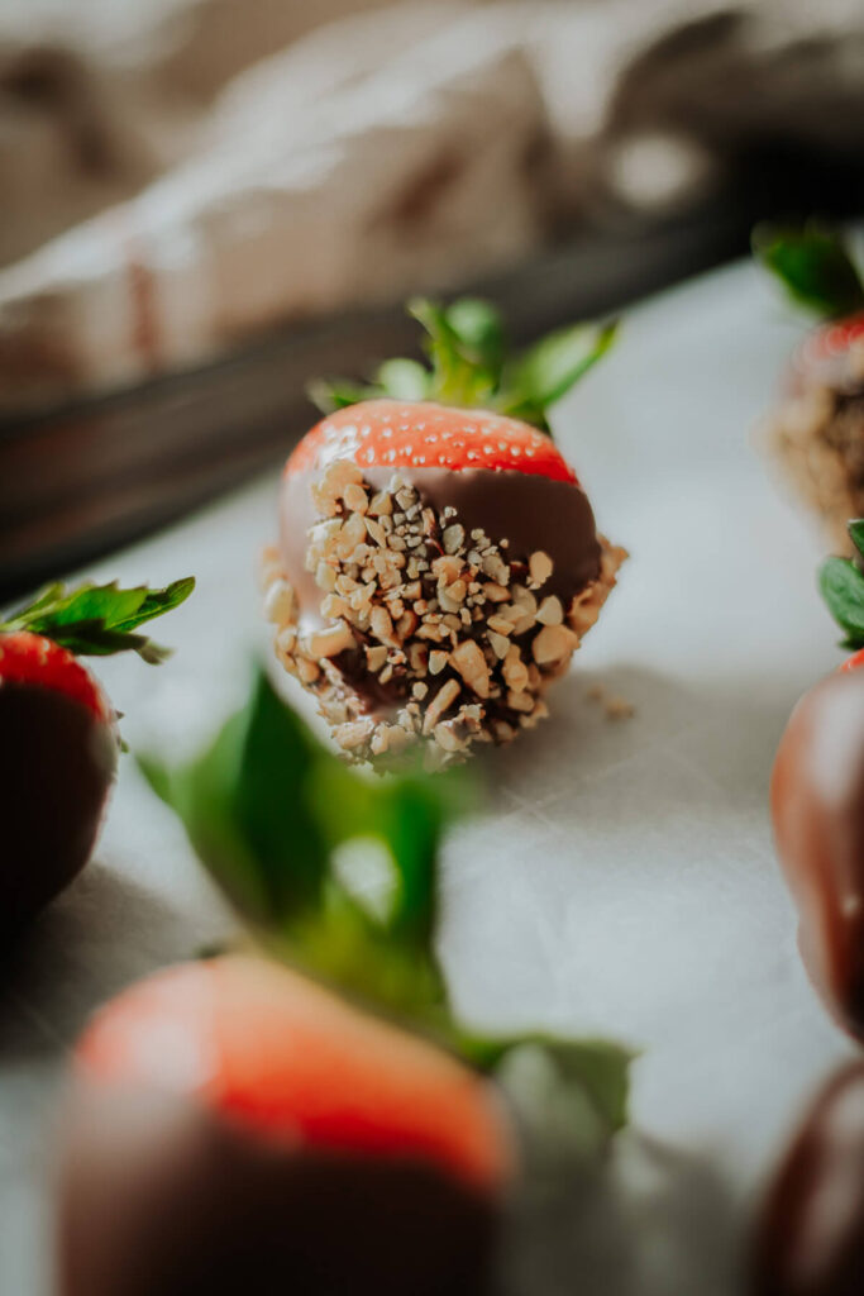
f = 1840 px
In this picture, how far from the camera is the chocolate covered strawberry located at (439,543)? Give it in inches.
7.4in
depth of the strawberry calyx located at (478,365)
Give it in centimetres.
20.6cm
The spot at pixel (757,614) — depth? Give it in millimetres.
239mm
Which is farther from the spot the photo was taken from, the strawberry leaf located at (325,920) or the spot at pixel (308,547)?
the spot at pixel (308,547)
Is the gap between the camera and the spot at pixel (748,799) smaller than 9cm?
no
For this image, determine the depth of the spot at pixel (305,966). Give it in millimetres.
141mm
